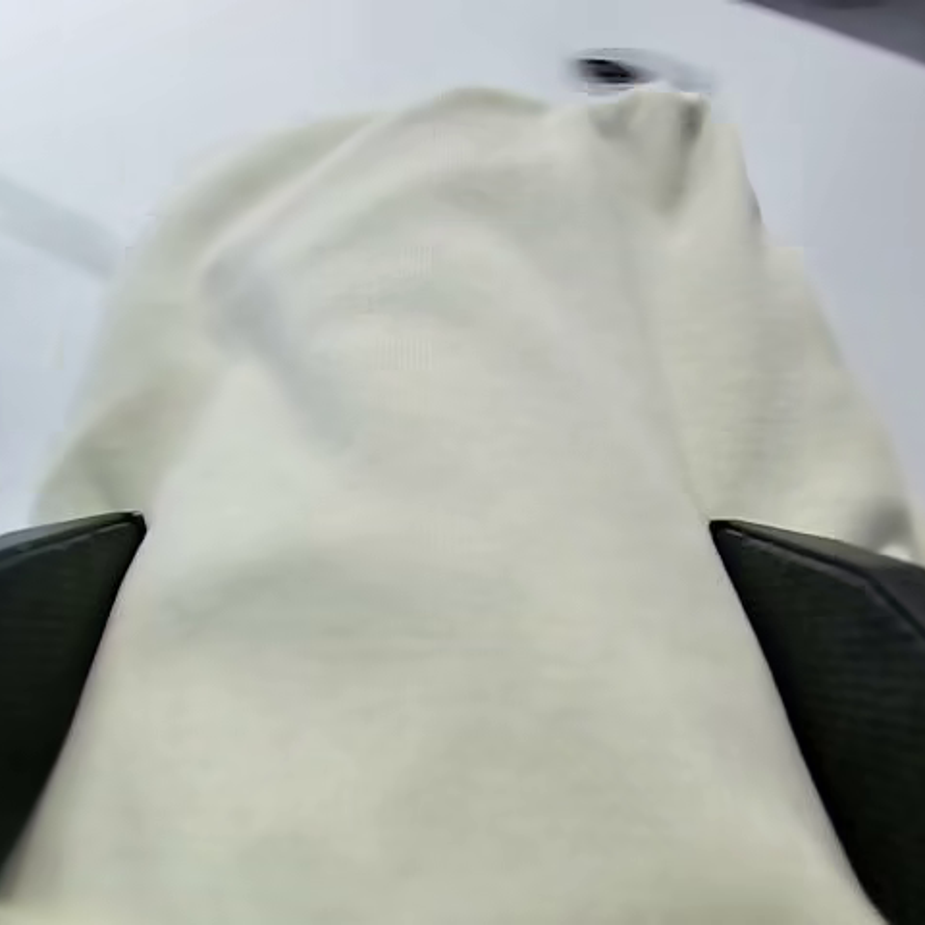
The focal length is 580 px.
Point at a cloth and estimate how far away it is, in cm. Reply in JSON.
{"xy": [453, 482], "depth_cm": 7.9}
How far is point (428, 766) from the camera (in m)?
0.063
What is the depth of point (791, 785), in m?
0.067
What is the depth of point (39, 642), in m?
0.073
